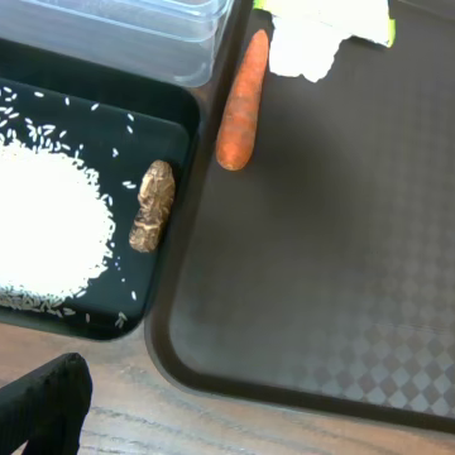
Query: Are you pointing at the carrot closely enough that the miss is under 1.8 cm?
Result: No
Query: how much to nudge the hand left or right for the black tray near (322,314)
In cm, please.
Result: 3.0 cm right
Query: tcp to the black tray near (322,314) along the approach axis, how far
In cm, please.
Result: 18.4 cm
Query: Looking down the gripper's axis, how far ahead of the tips is the carrot? In cm, please.
Result: 27.5 cm
